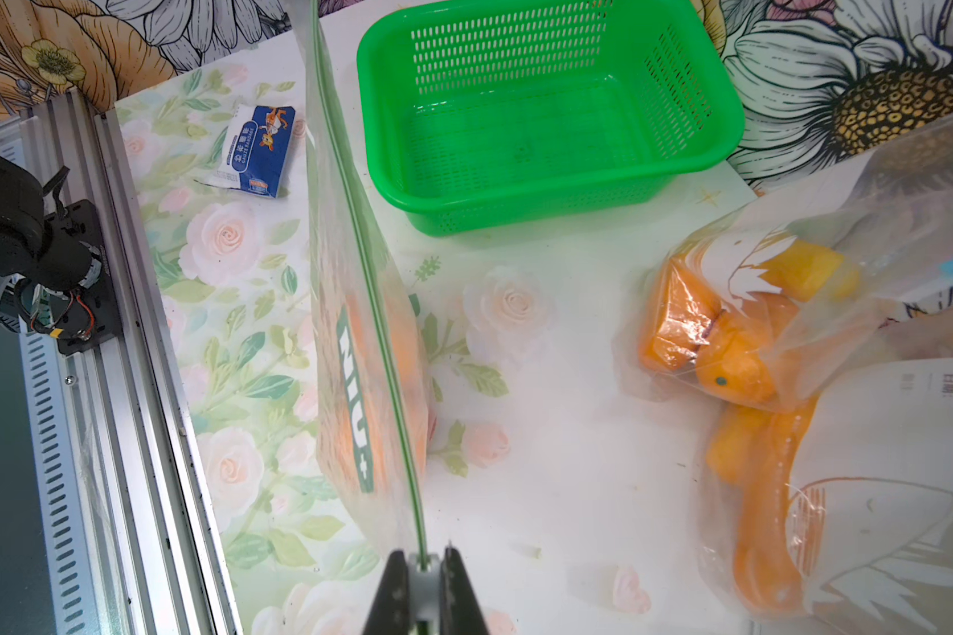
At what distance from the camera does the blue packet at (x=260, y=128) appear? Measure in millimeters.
It's roughly 478 millimeters from the lens.
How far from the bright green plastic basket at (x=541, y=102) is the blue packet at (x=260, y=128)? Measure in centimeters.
I get 36.5 centimeters.
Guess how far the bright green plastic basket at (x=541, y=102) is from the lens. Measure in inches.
The camera is 19.9 inches from the bright green plastic basket at (x=541, y=102).
